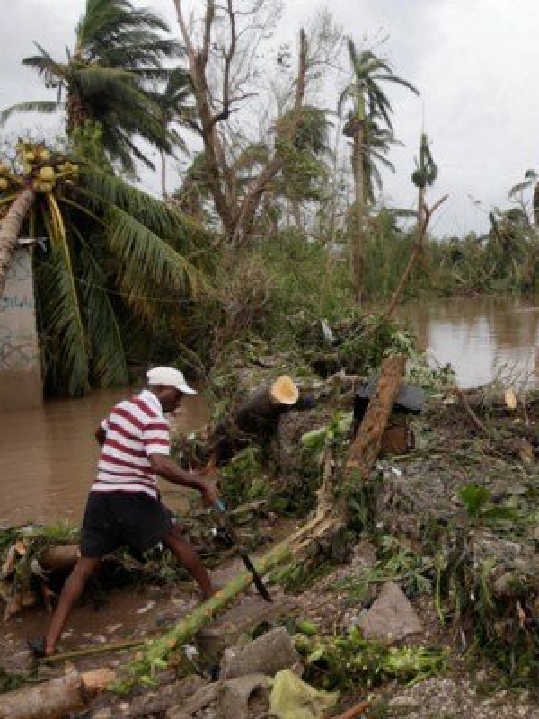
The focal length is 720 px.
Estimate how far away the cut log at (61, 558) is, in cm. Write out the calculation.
Edges: (37, 559), (80, 555)
Real size ≈ 26.7 cm
Size in pixels = √((80 - 37)² + (559 - 555)²) = 43 px
Depth = focal length × real size / size in pixels = 720 × 26.7 / 43 = 447.1 cm
